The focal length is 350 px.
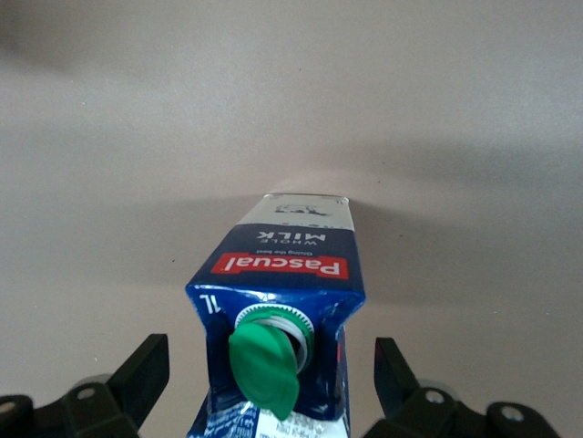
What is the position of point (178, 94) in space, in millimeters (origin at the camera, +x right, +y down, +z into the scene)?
(-99, -110, 301)

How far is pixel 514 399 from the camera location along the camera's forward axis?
1.152 feet

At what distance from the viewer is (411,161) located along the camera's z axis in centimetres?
29.9

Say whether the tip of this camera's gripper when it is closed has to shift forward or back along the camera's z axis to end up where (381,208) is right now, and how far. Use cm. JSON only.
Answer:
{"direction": "forward", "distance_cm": 14.8}

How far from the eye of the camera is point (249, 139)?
0.306m

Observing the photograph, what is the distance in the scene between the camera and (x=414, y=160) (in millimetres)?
298

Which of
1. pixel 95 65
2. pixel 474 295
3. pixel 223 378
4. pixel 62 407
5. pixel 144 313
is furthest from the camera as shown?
pixel 144 313

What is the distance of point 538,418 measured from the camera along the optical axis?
95 mm

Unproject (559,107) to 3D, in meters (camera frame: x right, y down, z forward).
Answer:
(0.210, -0.092, 0.277)

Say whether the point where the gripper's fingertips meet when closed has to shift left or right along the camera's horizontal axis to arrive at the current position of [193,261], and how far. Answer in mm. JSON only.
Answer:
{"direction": "left", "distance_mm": 87}

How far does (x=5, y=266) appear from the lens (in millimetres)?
363

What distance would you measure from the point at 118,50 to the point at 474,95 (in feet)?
0.972

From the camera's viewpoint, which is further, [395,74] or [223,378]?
[395,74]

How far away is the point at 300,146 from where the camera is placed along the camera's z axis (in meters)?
0.304

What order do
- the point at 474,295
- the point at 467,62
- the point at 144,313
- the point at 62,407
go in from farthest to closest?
the point at 144,313 > the point at 474,295 > the point at 467,62 > the point at 62,407

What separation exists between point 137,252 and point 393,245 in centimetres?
24.5

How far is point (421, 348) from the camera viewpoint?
345 millimetres

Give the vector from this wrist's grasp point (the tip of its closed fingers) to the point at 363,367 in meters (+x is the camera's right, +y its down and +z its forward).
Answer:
(0.081, 0.084, 0.193)

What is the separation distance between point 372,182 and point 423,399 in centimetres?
22.3

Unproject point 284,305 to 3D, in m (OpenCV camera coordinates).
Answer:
(-0.004, 0.031, 0.134)

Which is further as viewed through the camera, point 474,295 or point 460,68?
point 474,295

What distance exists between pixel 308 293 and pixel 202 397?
31.9 centimetres

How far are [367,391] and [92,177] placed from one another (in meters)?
0.345

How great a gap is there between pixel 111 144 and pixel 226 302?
250mm

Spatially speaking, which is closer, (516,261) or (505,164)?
(505,164)

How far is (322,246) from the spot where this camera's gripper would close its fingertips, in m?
0.058

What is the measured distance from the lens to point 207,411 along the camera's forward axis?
14.1 centimetres
